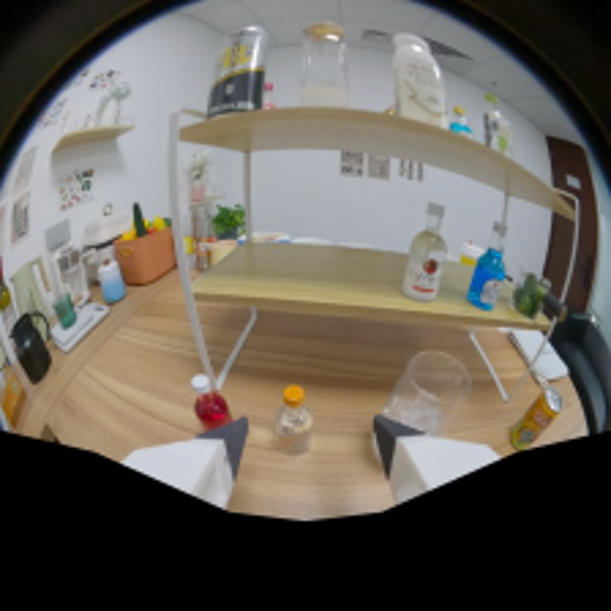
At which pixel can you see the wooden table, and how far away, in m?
[165,375], 0.323 m

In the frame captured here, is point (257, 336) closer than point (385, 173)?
Yes

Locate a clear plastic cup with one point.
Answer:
(426, 394)

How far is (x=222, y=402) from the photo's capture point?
0.743 ft

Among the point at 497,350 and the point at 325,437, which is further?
the point at 497,350

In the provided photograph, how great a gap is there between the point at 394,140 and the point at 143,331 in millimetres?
537

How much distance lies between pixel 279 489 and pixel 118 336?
441 mm

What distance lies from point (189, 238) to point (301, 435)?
2.159ft

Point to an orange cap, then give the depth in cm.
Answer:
(293, 394), 20.0 cm

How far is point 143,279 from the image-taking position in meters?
0.595

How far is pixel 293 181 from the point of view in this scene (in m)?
1.779

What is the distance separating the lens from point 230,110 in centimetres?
14.6

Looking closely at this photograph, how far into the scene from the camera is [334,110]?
0.131 m

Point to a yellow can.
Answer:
(533, 421)

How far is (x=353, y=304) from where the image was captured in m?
0.215

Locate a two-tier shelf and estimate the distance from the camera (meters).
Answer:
[355, 279], 0.264 meters

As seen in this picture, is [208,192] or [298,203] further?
[298,203]

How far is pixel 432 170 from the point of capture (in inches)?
61.08

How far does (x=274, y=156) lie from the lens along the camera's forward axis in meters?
1.684

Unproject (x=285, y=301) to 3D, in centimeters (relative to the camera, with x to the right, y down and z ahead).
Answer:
(-1.9, -0.5, 22.1)

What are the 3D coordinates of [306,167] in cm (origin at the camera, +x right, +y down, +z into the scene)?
(1.0, -113.9, 170.8)

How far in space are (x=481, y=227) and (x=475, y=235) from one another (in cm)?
10.8
